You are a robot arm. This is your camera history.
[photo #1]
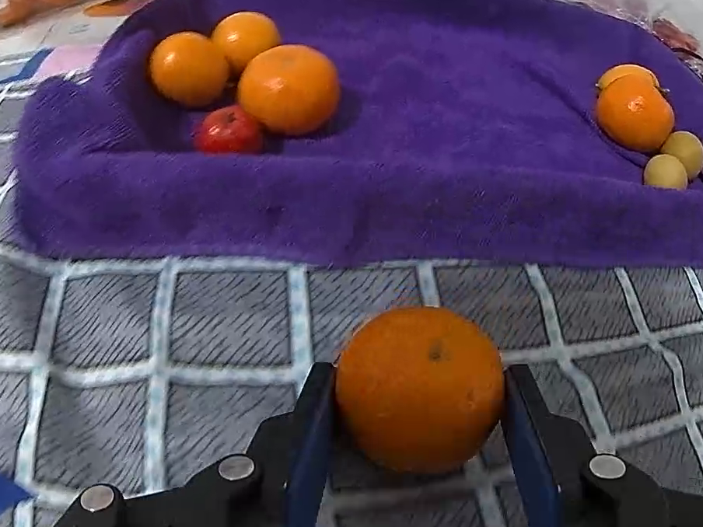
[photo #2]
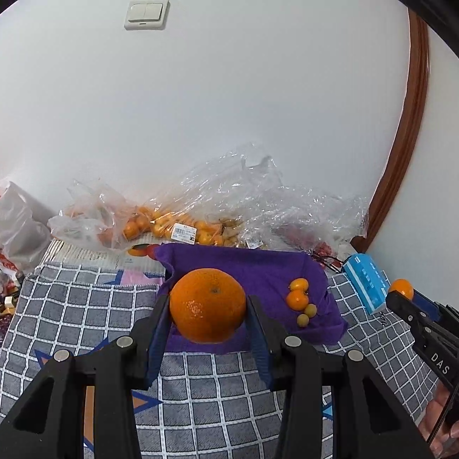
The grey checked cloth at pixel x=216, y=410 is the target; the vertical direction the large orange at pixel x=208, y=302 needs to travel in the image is down.
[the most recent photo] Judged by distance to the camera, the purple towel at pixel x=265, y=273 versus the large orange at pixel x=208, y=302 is farther.
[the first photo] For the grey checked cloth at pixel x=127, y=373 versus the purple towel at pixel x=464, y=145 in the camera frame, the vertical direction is down.
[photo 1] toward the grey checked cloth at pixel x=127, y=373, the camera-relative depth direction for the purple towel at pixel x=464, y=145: closer
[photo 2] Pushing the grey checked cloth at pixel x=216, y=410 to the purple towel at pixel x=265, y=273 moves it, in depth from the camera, farther
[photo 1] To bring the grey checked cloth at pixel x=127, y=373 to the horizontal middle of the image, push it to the right.
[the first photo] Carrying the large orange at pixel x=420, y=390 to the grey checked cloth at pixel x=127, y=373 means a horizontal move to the left in the frame.
